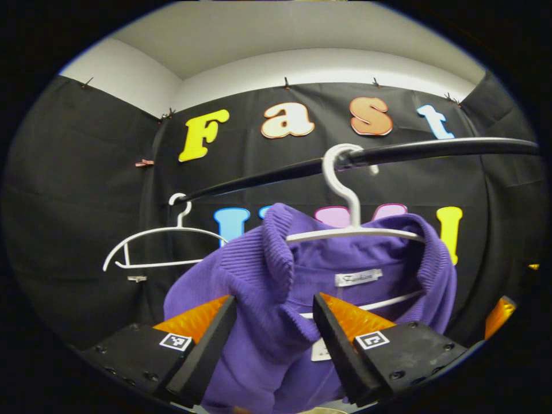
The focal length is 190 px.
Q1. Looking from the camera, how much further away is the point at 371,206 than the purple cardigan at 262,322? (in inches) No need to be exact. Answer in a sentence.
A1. Compared with the purple cardigan at 262,322, the point at 371,206 is farther from the lens by 19 inches.

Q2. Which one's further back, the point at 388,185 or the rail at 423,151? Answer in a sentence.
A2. Between the point at 388,185 and the rail at 423,151, the object deeper in the scene is the point at 388,185.

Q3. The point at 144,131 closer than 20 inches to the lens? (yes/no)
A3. No.

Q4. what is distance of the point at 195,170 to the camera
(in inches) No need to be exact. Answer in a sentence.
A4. From where the picture was taken, the point at 195,170 is about 32 inches away.

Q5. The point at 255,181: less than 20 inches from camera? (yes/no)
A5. Yes.

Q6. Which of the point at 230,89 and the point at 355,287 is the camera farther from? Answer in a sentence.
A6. From the camera's viewpoint, the farther of the point at 230,89 and the point at 355,287 is the point at 230,89.

